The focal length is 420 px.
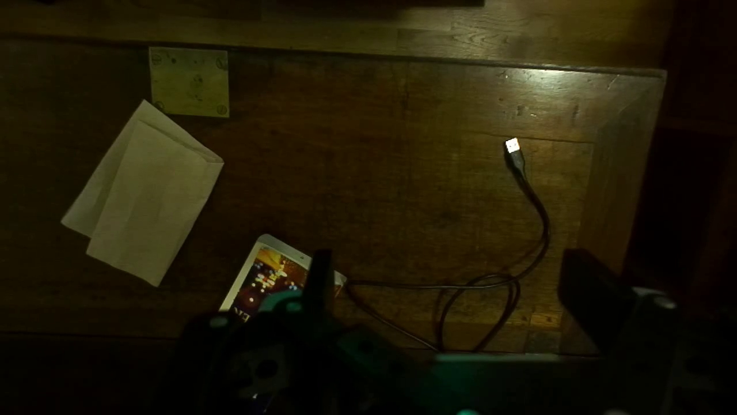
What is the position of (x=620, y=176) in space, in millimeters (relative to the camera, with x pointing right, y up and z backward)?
(271, 36, -458)

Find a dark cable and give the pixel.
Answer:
(546, 226)

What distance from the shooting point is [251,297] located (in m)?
0.460

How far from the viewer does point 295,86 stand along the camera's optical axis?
0.431 meters

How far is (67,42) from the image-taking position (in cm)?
42.0

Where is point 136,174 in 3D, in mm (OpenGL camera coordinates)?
(-249, 38, -449)

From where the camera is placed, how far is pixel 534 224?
471 mm

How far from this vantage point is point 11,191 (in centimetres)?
45.9

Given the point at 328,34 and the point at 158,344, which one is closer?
the point at 328,34

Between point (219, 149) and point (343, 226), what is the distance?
0.156 metres

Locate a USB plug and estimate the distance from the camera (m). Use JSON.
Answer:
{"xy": [512, 145], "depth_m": 0.447}

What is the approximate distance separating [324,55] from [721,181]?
781 mm

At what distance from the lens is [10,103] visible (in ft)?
1.426

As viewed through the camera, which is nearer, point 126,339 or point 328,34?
point 328,34

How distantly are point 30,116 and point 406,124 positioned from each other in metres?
0.389

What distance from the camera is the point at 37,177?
0.455 metres

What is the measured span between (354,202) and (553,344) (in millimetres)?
299

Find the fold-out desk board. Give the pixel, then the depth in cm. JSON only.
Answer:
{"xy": [375, 172], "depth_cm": 45.5}

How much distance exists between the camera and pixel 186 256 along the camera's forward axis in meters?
0.479
